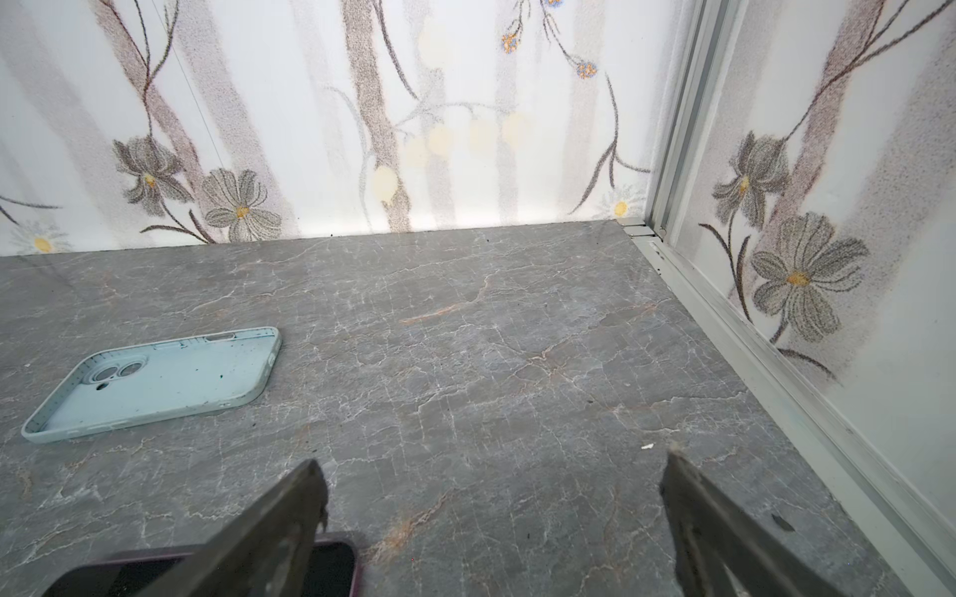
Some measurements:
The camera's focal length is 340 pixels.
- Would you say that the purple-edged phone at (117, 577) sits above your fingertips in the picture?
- No.
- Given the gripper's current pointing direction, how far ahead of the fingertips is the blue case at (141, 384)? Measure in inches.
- 5.8 inches.
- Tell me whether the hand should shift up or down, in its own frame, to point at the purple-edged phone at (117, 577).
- Down.
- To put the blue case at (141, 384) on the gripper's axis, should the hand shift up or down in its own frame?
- Down.
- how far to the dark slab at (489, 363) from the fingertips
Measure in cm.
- 18.1 centimetres.
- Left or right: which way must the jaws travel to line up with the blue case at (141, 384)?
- Left.
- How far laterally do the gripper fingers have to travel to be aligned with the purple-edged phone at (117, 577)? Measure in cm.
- Left by 18.4 centimetres.
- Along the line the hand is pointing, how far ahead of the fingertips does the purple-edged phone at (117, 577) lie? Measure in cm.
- 3.0 centimetres.
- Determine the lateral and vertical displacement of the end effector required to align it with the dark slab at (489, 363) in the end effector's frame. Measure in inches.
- Right by 0.1 inches, down by 3.5 inches.
